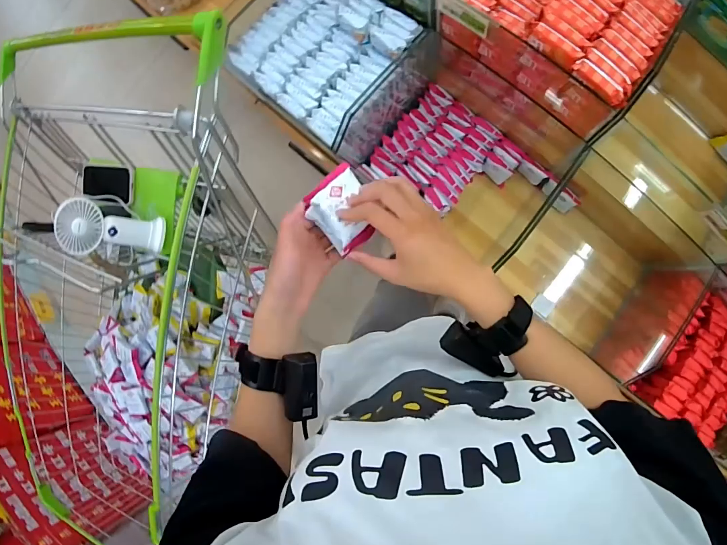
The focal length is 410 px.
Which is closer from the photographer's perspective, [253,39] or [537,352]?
[537,352]

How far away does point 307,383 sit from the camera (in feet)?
1.276

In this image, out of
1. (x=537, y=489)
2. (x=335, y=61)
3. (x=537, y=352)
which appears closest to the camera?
(x=537, y=489)

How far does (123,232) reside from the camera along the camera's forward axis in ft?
1.920

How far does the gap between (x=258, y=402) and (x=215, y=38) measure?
1.313ft

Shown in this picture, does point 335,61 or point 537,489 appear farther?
point 335,61

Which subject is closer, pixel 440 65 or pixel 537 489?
pixel 537 489

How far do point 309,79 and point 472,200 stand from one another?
0.378 metres

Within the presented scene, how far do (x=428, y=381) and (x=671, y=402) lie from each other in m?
0.506

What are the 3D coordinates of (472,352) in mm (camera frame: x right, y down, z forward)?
(106, 82, 399)

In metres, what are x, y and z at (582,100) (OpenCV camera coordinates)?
(0.274, -0.212, 0.434)

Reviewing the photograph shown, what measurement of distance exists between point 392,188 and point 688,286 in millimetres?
533

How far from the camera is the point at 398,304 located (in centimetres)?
67.1

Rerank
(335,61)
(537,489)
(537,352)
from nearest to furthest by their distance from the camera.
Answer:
1. (537,489)
2. (537,352)
3. (335,61)

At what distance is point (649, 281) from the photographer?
65.8 cm

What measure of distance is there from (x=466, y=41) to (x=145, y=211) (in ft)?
2.021

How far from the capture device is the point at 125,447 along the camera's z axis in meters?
0.979

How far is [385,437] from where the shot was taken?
264 millimetres

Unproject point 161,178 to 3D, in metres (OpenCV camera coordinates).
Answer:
(-0.370, -0.154, 0.670)

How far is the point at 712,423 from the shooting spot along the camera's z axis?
510 mm

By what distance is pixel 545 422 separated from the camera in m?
0.256

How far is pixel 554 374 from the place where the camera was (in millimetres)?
361

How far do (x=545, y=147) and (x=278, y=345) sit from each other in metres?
0.554
